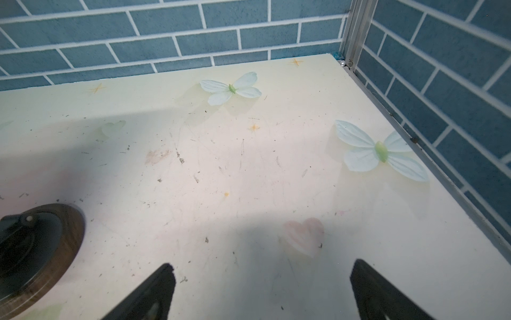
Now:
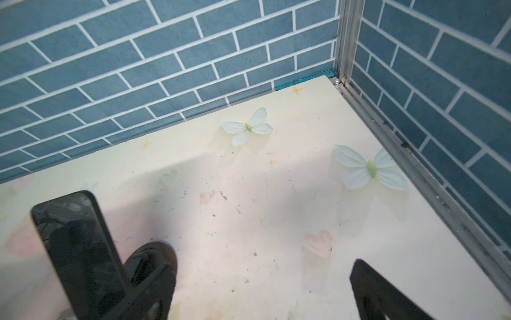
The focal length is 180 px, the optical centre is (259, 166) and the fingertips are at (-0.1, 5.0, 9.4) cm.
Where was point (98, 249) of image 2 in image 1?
out of view
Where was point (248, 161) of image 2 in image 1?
[224, 123]
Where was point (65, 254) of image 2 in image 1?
out of view
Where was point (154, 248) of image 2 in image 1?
[52, 212]
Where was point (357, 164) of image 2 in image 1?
[362, 144]
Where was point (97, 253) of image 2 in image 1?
out of view
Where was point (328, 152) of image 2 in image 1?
[326, 126]
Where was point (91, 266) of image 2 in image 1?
out of view
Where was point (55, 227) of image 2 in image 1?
out of view
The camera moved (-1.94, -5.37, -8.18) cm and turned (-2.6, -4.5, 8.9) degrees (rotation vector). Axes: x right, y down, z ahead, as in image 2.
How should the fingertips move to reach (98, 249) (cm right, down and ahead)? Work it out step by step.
In image 1: out of view, so can't triangulate
Depth ≈ 18.5 cm
Right of the camera ≈ -16.6 cm
Down from the camera ≈ 7.9 cm
From the fingertips = (right, down, depth) - fingertips = (-16.6, 7.9, 18.5) - (-0.1, 5.0, 9.4) = (-16.5, 2.9, 9.1) cm
Is that point where the fingertips would close? no
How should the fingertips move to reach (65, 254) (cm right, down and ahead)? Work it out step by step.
In image 1: out of view, so can't triangulate
Depth ≈ 18.7 cm
Right of the camera ≈ -20.3 cm
Down from the camera ≈ 8.5 cm
From the fingertips = (right, down, depth) - fingertips = (-20.3, 8.5, 18.7) - (-0.1, 5.0, 9.4) = (-20.2, 3.5, 9.3) cm
Is that point where the fingertips would close? no
